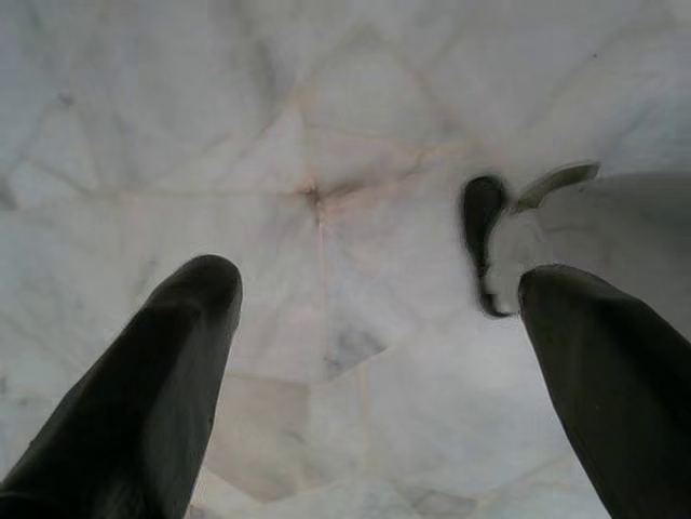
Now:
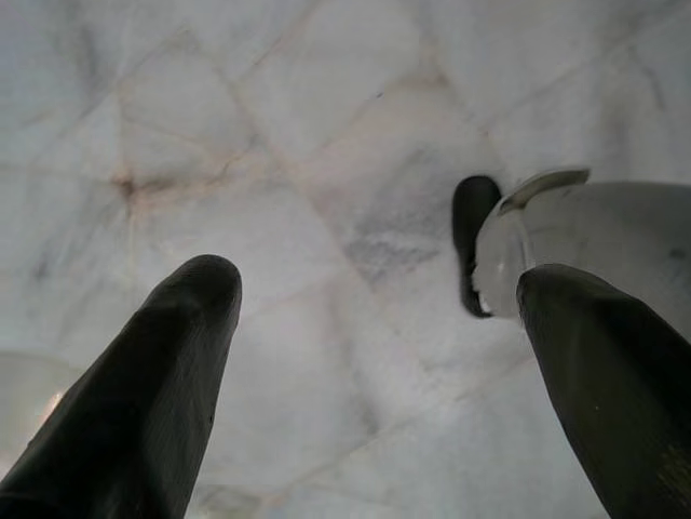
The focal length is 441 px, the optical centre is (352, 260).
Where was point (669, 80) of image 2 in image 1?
out of view
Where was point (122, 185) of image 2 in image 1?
[307, 194]
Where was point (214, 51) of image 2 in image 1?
[397, 41]
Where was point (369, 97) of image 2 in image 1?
[577, 61]
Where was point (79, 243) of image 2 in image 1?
[266, 259]
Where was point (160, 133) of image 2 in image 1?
[344, 135]
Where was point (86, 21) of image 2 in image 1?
[262, 34]
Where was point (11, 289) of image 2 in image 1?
hidden
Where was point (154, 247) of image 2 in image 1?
[346, 252]
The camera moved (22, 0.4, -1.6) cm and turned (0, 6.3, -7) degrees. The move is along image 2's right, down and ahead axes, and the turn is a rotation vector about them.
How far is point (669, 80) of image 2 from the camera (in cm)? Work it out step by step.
In image 1: out of view, so can't triangulate
Depth ≈ 54.0 cm
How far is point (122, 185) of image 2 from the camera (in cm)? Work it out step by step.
In image 1: (307, 194)
Lens distortion: small
With the camera's turn undone = (307, 194) rotated by (0, -6.3, 7) degrees = (266, 185)
Disparity in x = 266 − 122 = 144 px
Pixels from centre = 266 − 352 = -86 px
Depth = (focal length × move right − pixels from centre × move ahead) ÷ disparity = (441 × 22 − (-86) × (-1.6)) ÷ 144 = (9702 − 137.6) ÷ 144 = 9564.4 ÷ 144 = 66.4 cm
